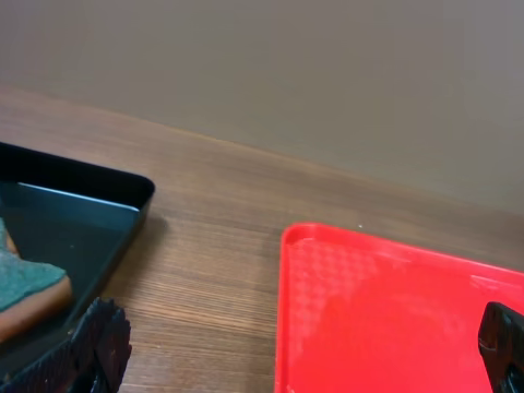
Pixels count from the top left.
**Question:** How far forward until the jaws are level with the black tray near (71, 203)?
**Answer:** Around 24.3 centimetres forward.

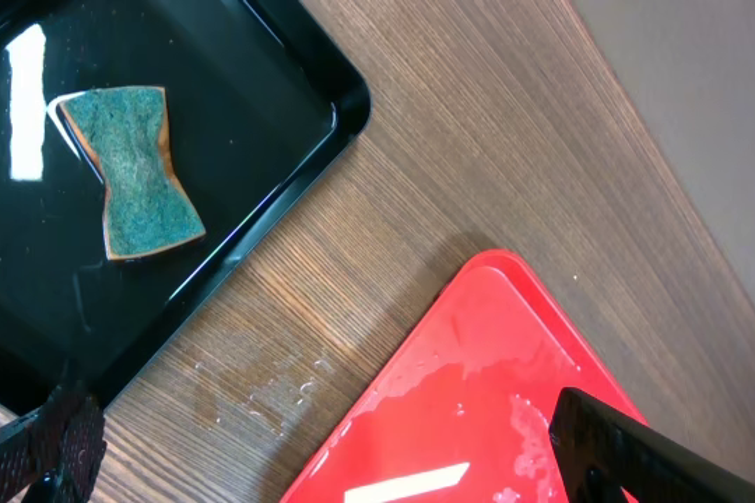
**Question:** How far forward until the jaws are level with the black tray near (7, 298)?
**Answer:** Around 14.2 centimetres forward.

